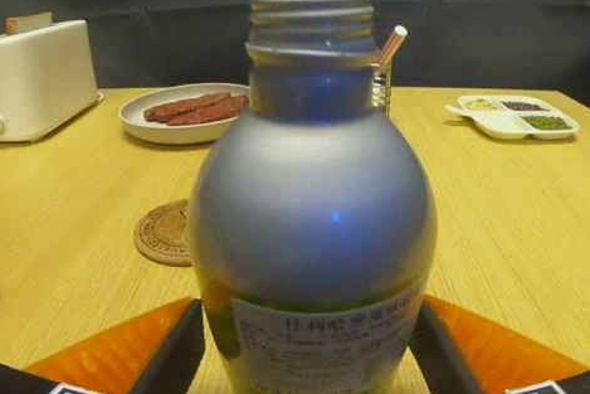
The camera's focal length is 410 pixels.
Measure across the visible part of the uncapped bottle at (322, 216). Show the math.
Actual size ≈ 5.9 cm
Edges: (189, 216), (434, 216)
Apparent size = 434 − 189 = 245 px
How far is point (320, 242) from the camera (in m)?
0.083
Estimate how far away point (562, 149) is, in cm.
40.6
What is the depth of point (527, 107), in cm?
51.1
